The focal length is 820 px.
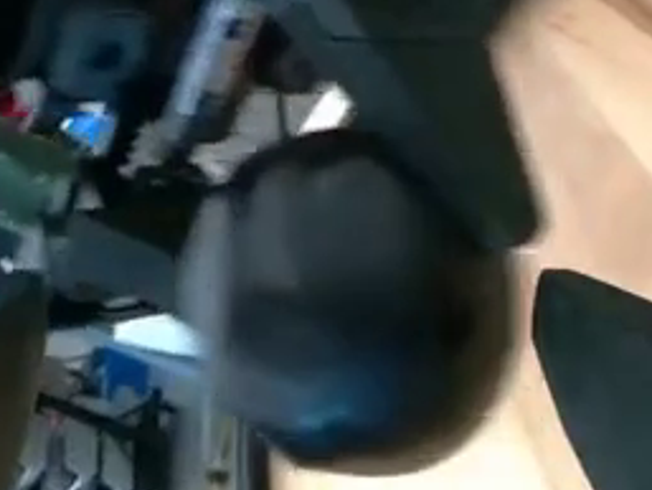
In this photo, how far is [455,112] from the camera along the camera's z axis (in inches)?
5.01

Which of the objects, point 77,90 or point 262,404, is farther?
point 77,90

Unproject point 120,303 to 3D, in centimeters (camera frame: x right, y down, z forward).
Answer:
(-5.6, 1.6, 22.0)

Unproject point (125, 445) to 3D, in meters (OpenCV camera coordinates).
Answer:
(-0.760, 0.751, 3.090)

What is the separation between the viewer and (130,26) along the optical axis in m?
0.172

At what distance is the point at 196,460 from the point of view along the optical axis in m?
2.937

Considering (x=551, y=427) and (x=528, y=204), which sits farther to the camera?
(x=551, y=427)

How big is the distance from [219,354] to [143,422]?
3219 mm

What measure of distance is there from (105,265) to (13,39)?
2.19 inches

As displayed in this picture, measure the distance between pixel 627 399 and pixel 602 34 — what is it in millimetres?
421

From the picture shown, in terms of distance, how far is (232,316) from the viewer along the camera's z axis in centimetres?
12.8

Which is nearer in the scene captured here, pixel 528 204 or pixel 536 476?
pixel 528 204

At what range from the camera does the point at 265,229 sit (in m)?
0.125

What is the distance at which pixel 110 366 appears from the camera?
334.6 cm

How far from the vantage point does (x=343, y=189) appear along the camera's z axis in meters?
0.124

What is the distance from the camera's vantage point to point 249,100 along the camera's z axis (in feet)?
0.672

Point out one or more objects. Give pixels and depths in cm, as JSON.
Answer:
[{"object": "ball", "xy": [356, 303], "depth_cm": 12.0}]
